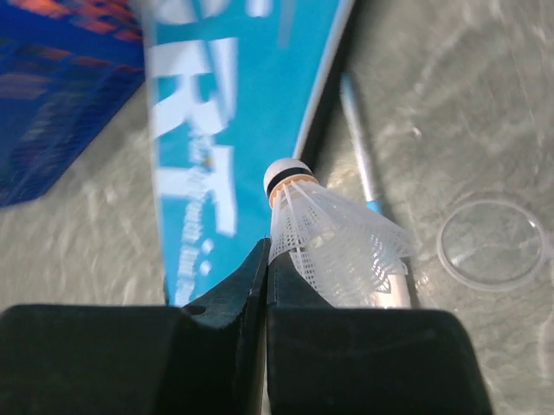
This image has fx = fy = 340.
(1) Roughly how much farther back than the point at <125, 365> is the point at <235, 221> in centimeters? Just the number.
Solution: 28.3
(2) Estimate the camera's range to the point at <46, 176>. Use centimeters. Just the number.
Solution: 45.3
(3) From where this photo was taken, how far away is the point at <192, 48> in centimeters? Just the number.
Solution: 29.7
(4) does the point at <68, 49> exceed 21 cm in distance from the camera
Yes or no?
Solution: Yes
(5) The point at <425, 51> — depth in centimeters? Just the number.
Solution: 24.2
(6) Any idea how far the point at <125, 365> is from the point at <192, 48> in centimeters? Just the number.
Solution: 31.4
